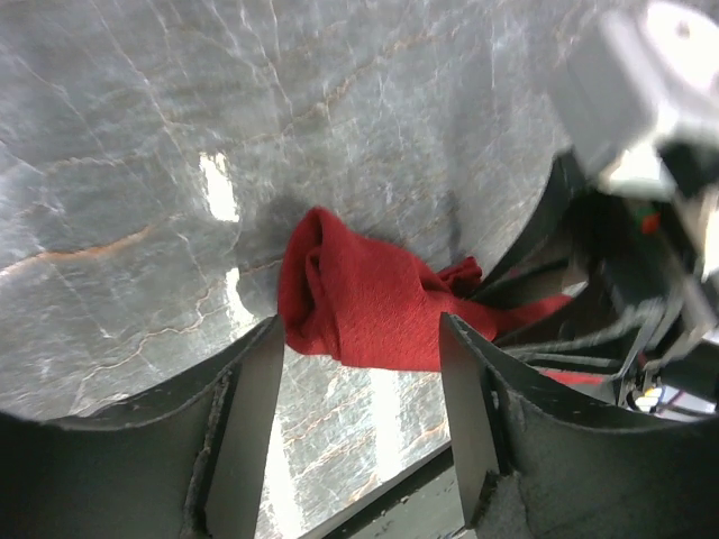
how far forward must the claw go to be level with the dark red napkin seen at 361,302 About 0.020 metres along the axis.
